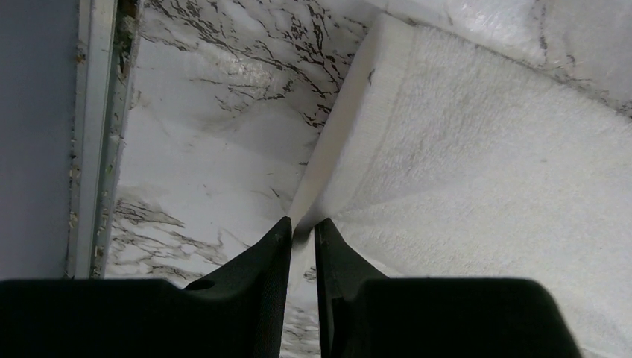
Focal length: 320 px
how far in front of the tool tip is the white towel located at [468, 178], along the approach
3.1 cm.
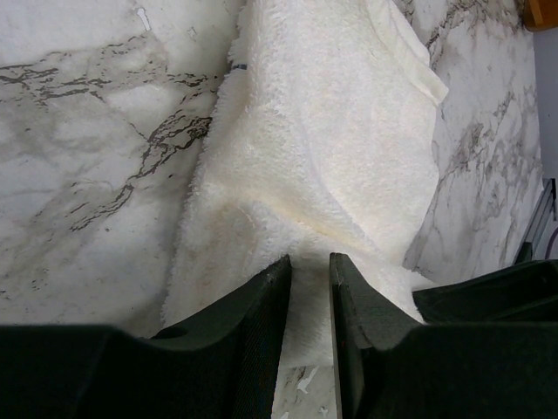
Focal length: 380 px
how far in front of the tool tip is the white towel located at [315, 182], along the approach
2.4 cm.
